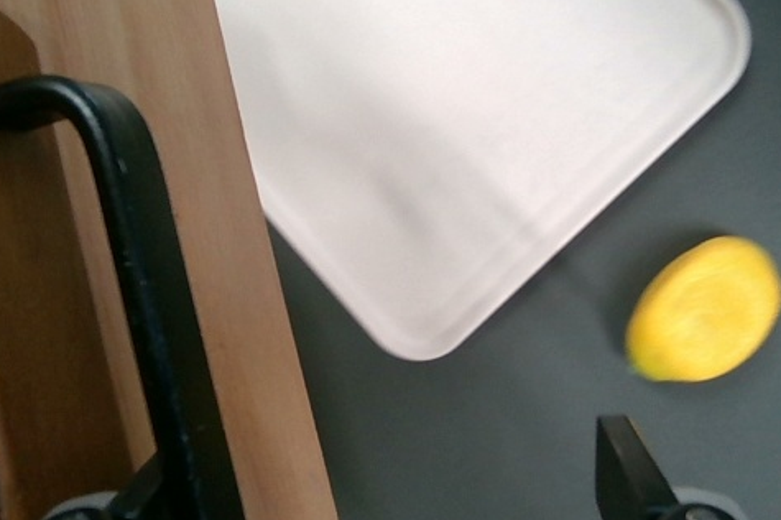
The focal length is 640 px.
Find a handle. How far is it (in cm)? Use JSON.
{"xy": [157, 275], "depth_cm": 11.5}
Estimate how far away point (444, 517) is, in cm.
37.9
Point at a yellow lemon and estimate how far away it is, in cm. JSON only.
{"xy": [707, 308], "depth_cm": 29.5}
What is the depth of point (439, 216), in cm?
36.6
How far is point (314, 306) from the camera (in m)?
0.392
